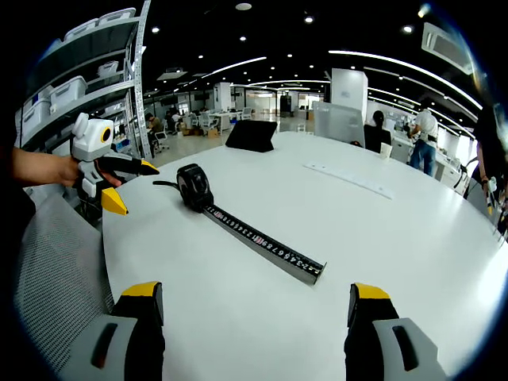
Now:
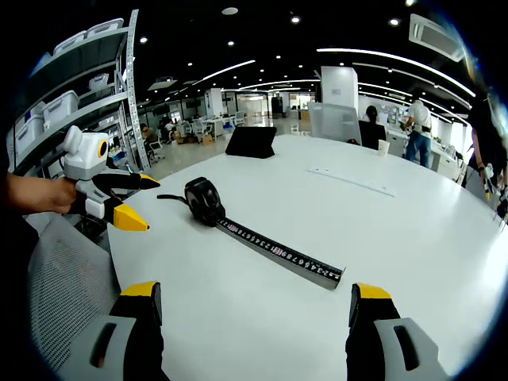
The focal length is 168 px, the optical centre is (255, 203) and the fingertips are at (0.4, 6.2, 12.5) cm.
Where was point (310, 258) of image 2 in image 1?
[291, 249]
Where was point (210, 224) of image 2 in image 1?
[198, 210]
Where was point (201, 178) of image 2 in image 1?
[193, 164]
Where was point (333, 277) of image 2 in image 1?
[313, 271]
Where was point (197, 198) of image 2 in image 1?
[186, 183]
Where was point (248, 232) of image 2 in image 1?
[232, 220]
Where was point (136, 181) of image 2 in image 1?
[136, 166]
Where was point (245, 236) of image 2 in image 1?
[229, 223]
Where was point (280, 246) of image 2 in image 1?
[261, 235]
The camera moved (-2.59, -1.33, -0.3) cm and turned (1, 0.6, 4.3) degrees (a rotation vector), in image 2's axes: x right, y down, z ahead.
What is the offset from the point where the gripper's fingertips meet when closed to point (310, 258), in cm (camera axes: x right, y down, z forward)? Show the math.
Same point in image 1: (291, 249)
Lens distortion: too large to triangulate
Depth ~ 22.2 cm
Right of the camera ~ 7.8 cm
Down from the camera ~ 7.8 cm
Offset = (right, down, depth) - fingertips = (7.8, 7.8, 22.2) - (0.4, 6.2, 12.5) = (7.4, 1.6, 9.7) cm
Is that point where the fingertips would close? no
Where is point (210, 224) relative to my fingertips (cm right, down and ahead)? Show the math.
Same point in image 1: (198, 210)
Lens distortion: too large to triangulate
Depth ~ 31.6 cm
Right of the camera ~ -8.7 cm
Down from the camera ~ 4.1 cm
Offset = (right, down, depth) - fingertips = (-8.7, 4.1, 31.6) - (0.4, 6.2, 12.5) = (-9.1, -2.1, 19.1) cm
Is that point where the fingertips would close? no
